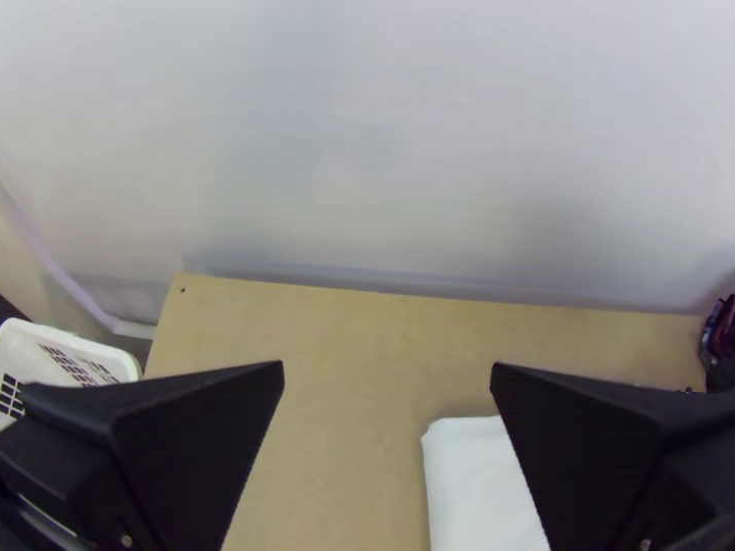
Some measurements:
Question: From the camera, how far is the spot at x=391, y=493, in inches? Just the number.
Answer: 13.0

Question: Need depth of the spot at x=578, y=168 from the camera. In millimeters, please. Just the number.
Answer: 336

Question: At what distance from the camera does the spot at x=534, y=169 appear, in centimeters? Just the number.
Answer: 34.7

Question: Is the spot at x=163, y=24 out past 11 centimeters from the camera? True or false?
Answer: true

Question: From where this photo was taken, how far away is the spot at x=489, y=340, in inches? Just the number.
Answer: 17.2

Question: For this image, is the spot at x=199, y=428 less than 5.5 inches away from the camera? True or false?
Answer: true

